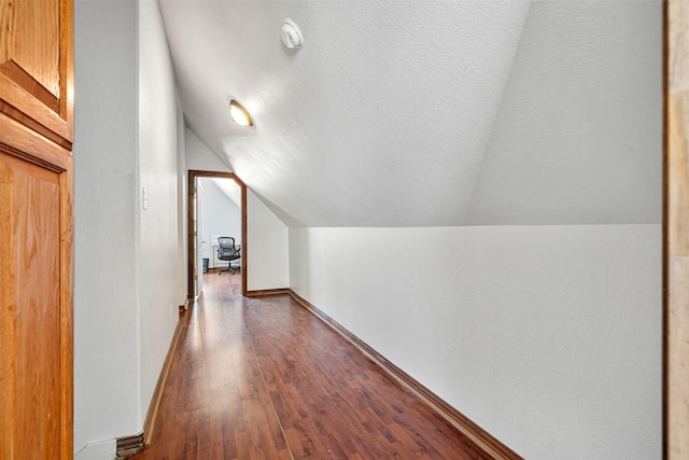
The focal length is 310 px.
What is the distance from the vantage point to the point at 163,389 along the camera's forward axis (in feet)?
6.62

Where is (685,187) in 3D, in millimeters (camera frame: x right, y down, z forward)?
(604, -74, 558)

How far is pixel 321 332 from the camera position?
3125 millimetres

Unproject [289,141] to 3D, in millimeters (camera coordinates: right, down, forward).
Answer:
(-400, -637, 2271)

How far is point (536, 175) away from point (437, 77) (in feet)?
1.55

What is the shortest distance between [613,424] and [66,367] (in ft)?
5.10

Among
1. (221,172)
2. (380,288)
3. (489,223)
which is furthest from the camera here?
(221,172)

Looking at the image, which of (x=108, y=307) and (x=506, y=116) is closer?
(x=506, y=116)

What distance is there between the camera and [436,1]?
918 millimetres

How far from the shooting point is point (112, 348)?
1443mm

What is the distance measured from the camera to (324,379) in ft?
7.04

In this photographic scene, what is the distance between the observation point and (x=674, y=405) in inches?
22.9

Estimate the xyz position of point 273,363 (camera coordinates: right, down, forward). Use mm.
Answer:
(-540, 1022, 2408)

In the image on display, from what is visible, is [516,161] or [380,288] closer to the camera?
[516,161]

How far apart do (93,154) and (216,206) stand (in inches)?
288

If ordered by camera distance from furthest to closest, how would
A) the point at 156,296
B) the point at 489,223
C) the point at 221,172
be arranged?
1. the point at 221,172
2. the point at 156,296
3. the point at 489,223

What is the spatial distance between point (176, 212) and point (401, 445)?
281 cm

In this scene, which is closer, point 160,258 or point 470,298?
point 470,298

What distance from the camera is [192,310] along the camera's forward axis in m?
3.94

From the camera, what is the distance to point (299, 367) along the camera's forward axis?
7.65 ft

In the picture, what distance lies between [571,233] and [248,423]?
69.1 inches

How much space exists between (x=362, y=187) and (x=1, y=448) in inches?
68.2

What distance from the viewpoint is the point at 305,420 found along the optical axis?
169 cm
